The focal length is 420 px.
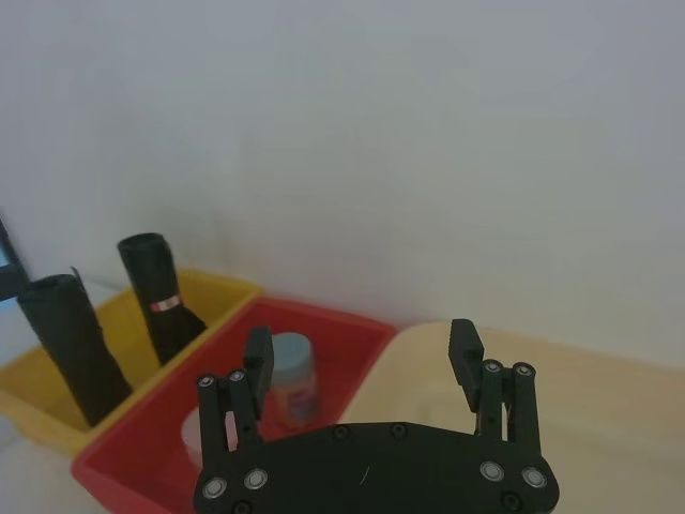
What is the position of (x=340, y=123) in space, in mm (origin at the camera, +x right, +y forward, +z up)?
(-3, 365, 116)

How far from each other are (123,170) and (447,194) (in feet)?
1.359

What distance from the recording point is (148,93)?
45.0cm

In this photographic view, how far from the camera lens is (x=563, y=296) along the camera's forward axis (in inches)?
13.58

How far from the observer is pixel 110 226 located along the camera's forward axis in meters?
0.610

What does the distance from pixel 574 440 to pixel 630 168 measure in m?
0.230

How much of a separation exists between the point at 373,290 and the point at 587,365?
205 millimetres

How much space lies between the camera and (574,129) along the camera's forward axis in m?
0.280

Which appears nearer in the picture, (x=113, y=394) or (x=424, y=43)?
(x=424, y=43)

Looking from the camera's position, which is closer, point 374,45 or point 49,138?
point 374,45

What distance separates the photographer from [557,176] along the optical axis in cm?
30.2

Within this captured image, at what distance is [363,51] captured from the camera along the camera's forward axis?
0.325m

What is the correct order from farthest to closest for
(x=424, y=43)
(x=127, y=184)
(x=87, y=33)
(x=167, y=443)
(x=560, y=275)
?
(x=127, y=184), (x=87, y=33), (x=167, y=443), (x=560, y=275), (x=424, y=43)

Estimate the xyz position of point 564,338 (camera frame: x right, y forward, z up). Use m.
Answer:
(0.191, 0.362, -0.071)

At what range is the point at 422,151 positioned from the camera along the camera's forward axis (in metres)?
0.343

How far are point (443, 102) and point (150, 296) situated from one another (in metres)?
0.341

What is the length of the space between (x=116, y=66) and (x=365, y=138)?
0.299m

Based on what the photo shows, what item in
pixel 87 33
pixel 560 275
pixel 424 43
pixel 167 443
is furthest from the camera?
pixel 87 33

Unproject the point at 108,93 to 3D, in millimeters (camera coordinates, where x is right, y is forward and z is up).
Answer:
(-270, 477, 187)

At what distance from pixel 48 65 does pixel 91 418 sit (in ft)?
1.356

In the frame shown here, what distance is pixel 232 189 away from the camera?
464 millimetres

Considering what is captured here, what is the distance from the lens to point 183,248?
1.820ft

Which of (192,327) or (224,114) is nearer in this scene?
(224,114)
